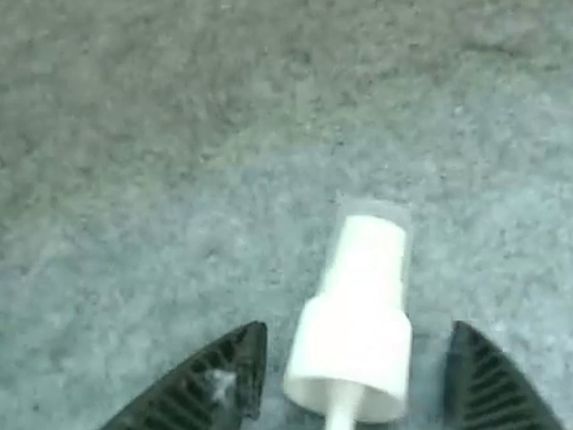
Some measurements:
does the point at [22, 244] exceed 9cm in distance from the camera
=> yes
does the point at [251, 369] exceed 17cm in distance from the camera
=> no
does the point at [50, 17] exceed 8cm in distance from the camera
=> yes
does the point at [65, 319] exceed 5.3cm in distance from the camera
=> yes
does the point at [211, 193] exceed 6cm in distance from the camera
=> yes
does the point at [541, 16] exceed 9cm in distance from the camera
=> yes
